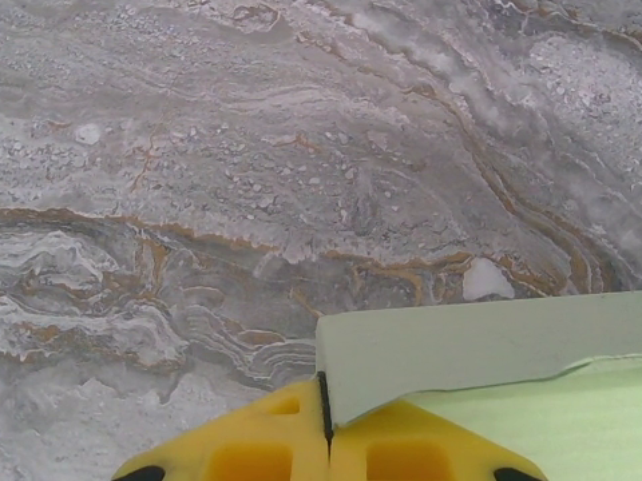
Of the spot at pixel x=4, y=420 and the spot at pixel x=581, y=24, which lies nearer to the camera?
the spot at pixel x=4, y=420
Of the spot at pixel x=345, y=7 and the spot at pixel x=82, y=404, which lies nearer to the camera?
the spot at pixel x=82, y=404
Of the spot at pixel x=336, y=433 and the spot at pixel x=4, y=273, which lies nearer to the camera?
the spot at pixel x=336, y=433
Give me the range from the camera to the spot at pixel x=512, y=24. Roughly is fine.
25 cm
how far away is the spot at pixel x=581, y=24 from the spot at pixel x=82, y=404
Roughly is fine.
28 cm
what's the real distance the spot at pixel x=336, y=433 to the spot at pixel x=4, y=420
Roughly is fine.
17 cm
